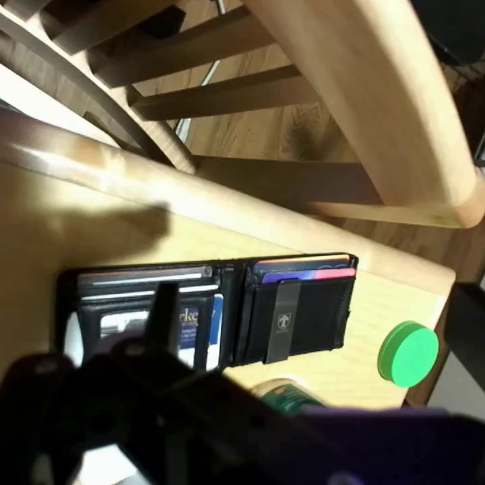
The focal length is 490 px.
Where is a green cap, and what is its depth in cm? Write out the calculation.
Pixel: (407, 353)
Edge pixels: (394, 384), (421, 324)
Apparent size = √((421 − 394)² + (384 − 324)²) = 66 px
Real size ≈ 6.2 cm
Depth = focal length × real size ÷ apparent size = 490 × 6.2 ÷ 66 = 46.0 cm
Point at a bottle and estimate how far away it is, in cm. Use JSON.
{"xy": [289, 399], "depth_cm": 38.1}
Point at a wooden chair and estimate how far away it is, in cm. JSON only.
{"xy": [377, 101], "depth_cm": 26.0}
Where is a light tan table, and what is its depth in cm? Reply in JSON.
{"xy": [391, 286], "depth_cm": 43.4}
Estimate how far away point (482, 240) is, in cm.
195.6
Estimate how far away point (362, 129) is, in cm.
28.6
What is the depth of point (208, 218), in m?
0.322
